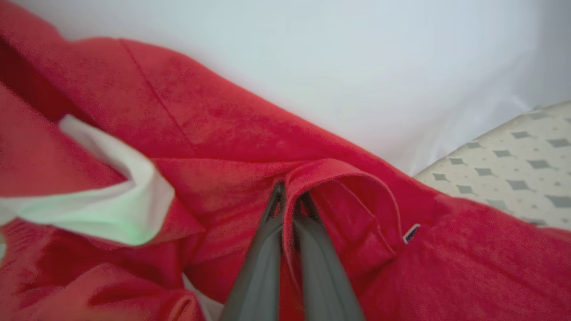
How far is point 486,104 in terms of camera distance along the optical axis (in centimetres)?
18.1

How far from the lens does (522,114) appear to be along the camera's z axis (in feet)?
0.615

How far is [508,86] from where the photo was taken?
0.177 metres

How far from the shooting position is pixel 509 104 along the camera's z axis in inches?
7.21

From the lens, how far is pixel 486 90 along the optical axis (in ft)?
0.577
